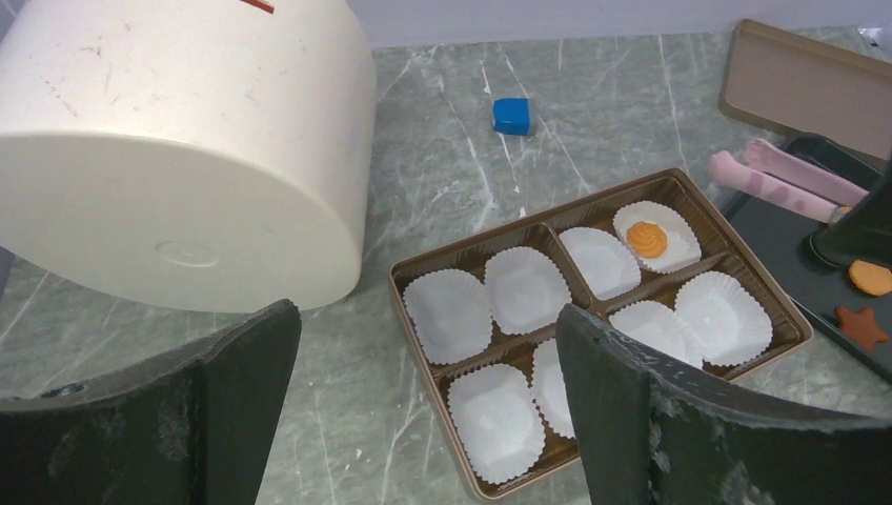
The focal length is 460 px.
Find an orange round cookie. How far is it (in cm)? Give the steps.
Position in the image: (645, 236)
Edge pixels: (633, 225), (662, 254)
Span in the image = sqrt((662 - 633)**2 + (254 - 225)**2) = 41 px
Actual span ~ 4.1 cm
Depth = focal length * actual span / span in the image = 460 * 4.1 / 41 = 46.0 cm
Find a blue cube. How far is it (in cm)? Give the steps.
Position in the image: (515, 115)
Edge pixels: (514, 98), (514, 134)
Span in the image = 134 - 98 = 36 px
Actual span ~ 4.4 cm
Depth = focal length * actual span / span in the image = 460 * 4.4 / 36 = 56.2 cm
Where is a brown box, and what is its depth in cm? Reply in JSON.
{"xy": [667, 188], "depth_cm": 46.9}
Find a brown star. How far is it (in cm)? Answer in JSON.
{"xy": [859, 326], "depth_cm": 43.6}
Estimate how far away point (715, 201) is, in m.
0.516
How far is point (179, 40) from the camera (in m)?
0.228
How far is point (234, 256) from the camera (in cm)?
30.3
